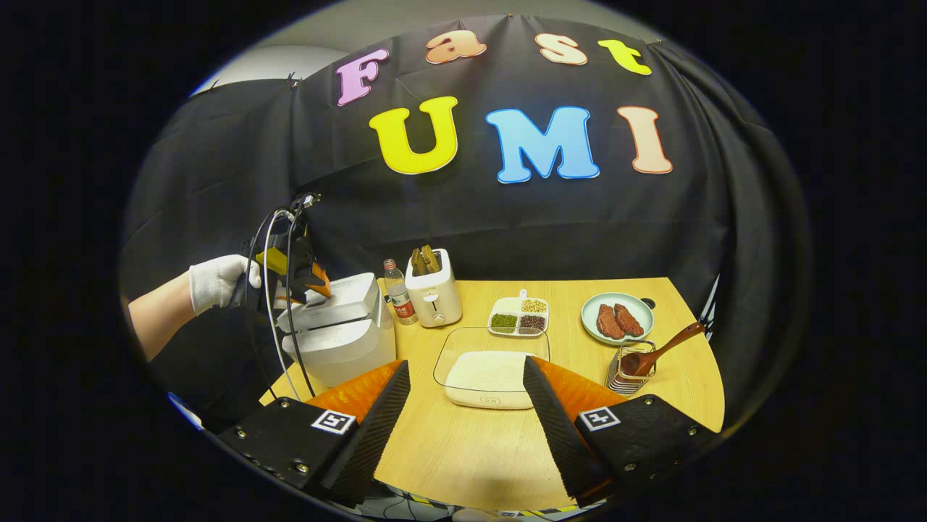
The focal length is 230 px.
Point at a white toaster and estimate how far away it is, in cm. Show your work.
Position in the image: (432, 287)
Endpoints: (409, 294), (455, 283)
Span in pixels = √((455 − 409)² + (294 − 283)²) = 47 px
Real span ≈ 11.6 cm
Depth = focal length × real span / span in pixels = 230 × 11.6 / 47 = 56.8 cm
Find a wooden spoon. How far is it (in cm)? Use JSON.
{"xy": [635, 361], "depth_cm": 29.0}
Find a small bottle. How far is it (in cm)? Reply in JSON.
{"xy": [394, 281], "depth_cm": 58.0}
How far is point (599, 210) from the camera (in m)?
0.674
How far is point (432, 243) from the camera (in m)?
0.859
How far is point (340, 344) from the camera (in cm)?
37.6
